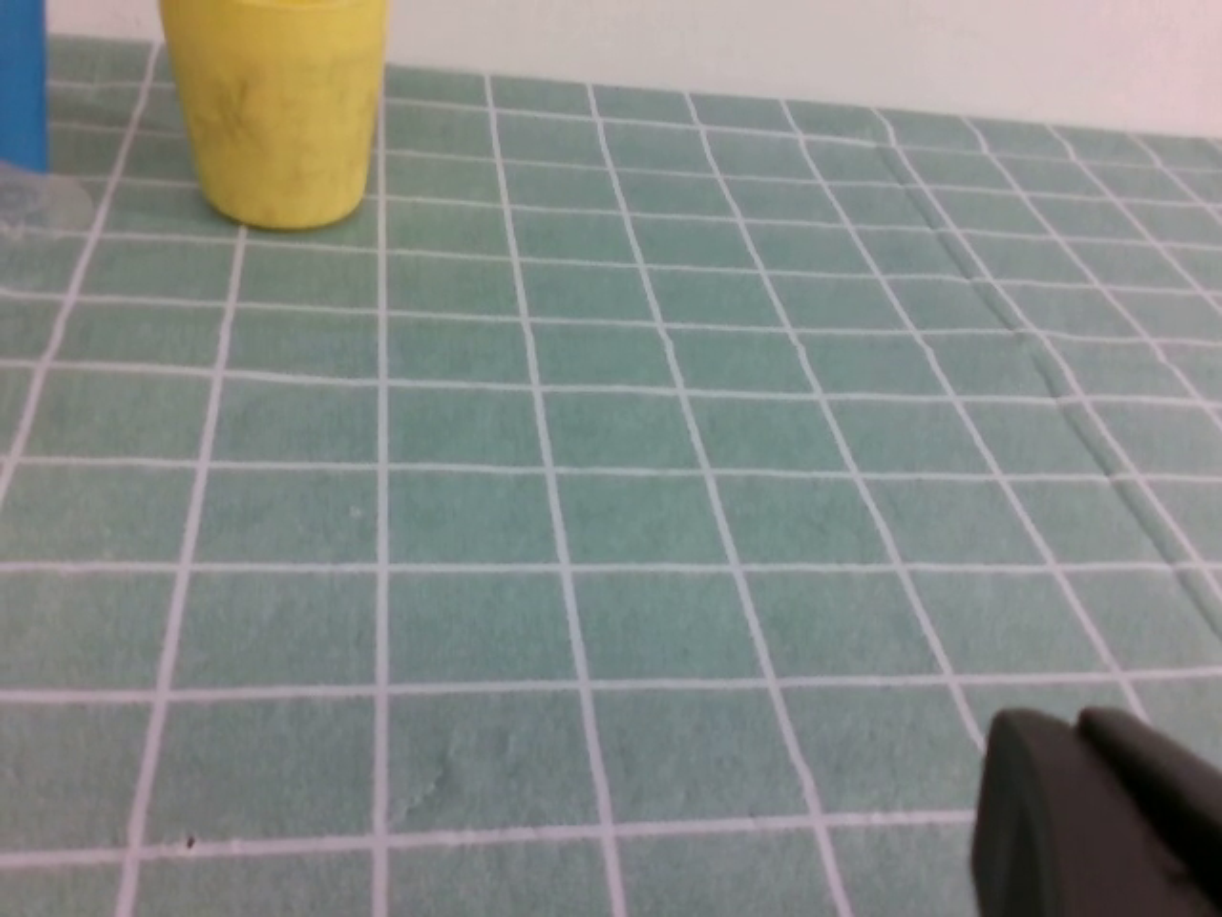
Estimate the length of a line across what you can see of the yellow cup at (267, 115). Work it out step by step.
Real size ~ 6.5 cm
Endpoints: (184, 115), (375, 115)
Apparent size = 375 - 184 = 191 px
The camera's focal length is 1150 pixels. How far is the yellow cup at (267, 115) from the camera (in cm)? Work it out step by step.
Distance = focal length * real size / apparent size = 1150 * 6.5 / 191 = 39.1 cm
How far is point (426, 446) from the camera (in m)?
0.349
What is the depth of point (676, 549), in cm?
33.3
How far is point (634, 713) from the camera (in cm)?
28.6
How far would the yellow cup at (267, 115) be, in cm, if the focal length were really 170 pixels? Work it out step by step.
Distance = focal length * real size / apparent size = 170 * 6.5 / 191 = 5.8 cm
